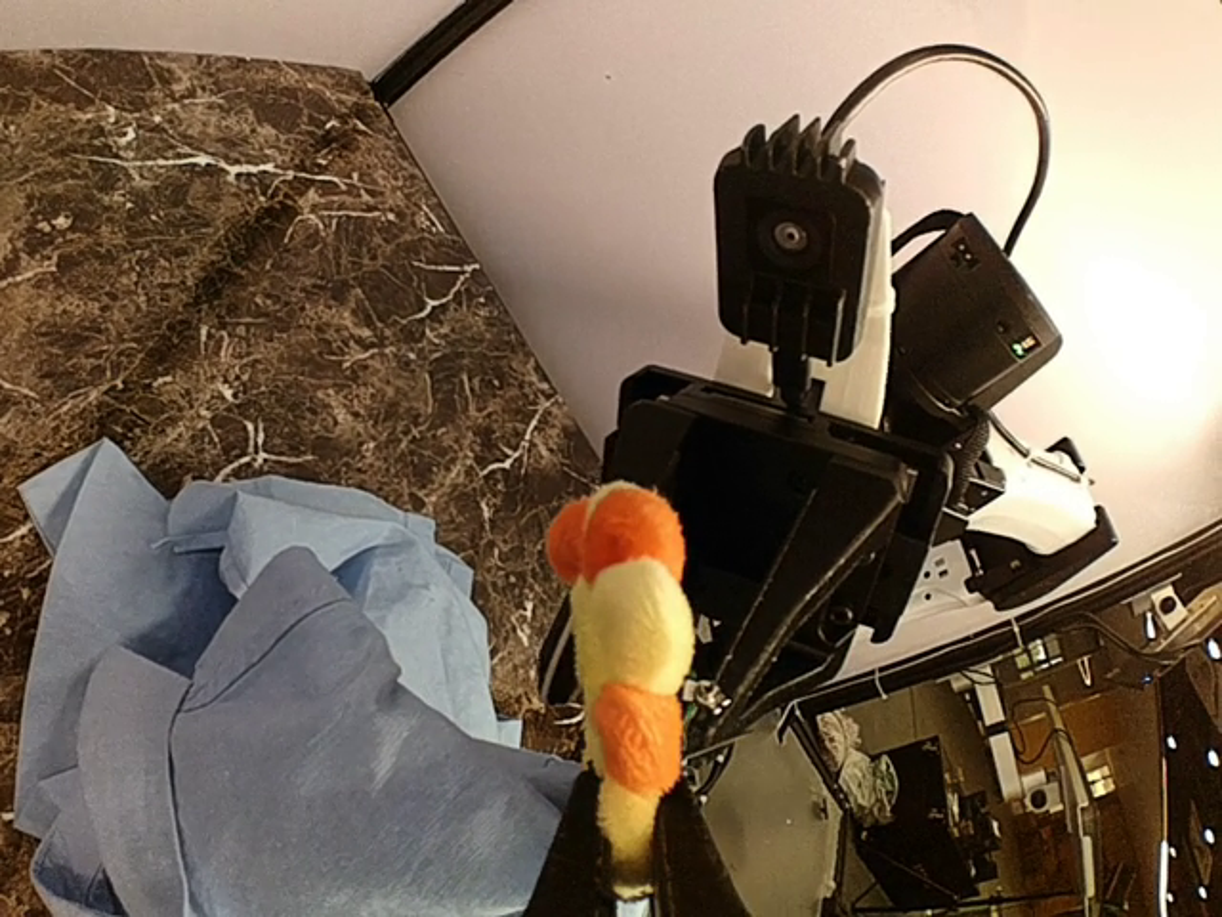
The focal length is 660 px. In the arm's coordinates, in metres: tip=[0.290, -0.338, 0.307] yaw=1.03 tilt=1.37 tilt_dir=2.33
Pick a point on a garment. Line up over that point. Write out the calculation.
Garment: at (235, 746)
Going straight down, the gripper lands at: (279, 846)
Gap right in the image ≈ -0.018 m
Gap up in the image ≈ 0.026 m
Image right, in the arm's axes = (cos(yaw), sin(yaw)) = (cos(1.03), sin(1.03)) = (0.515, 0.857)
Image up, in the arm's axes = (-sin(yaw), cos(yaw)) = (-0.857, 0.515)
Move = gap right × image right + gap up × image up = -0.018 × (0.515, 0.857) + 0.026 × (-0.857, 0.515) = (-0.032, -0.002) m
Target = tip + move = (0.290, -0.338) + (-0.032, -0.002) = (0.258, -0.340) m
Distance to move = √((-0.032)² + (-0.002)²) = 0.032 m
Lined up before the move (within 0.02 m)? 0.032 ≥ 0.02, so no
